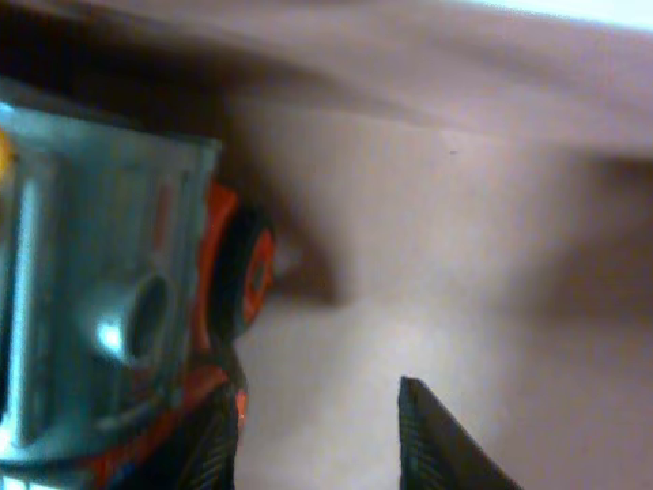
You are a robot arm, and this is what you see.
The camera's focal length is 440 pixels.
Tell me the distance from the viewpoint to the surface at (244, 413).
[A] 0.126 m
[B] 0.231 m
A
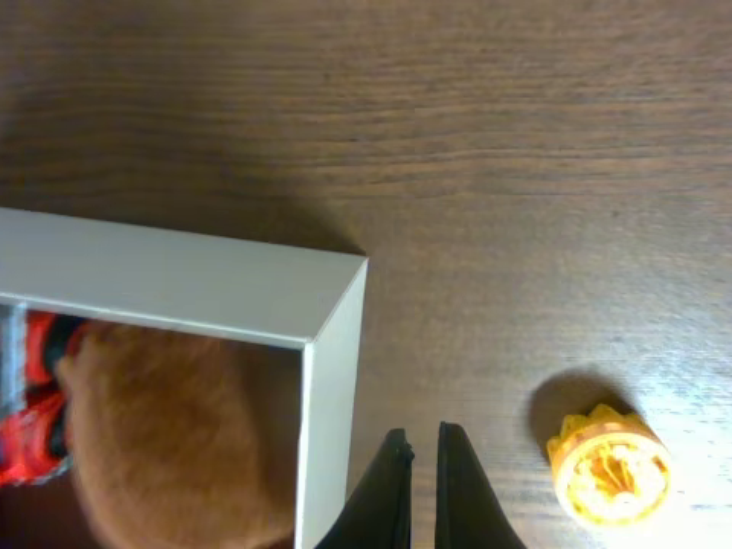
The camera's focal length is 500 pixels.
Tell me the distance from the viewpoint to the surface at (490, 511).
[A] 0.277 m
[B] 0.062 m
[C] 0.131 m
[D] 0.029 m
B
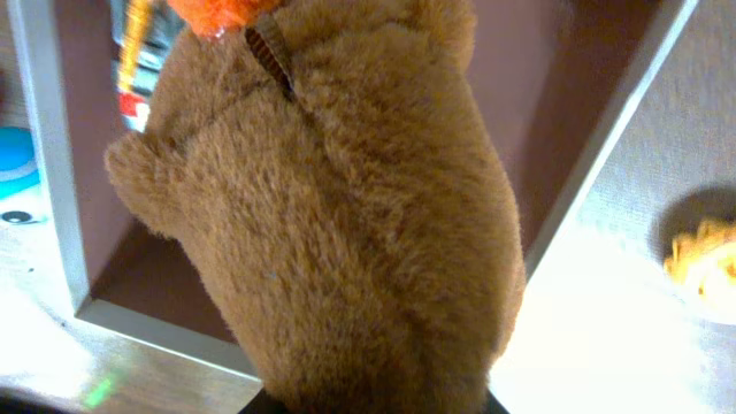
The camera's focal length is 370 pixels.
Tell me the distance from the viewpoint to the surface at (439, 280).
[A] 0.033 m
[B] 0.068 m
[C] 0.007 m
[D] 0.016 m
B
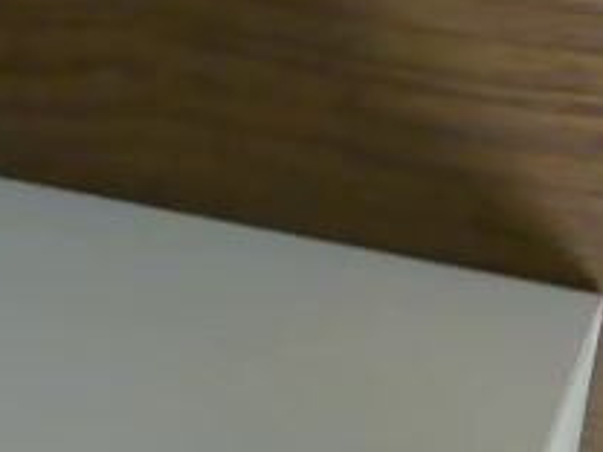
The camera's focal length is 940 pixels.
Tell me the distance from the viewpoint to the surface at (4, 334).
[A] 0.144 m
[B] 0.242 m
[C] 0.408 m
A
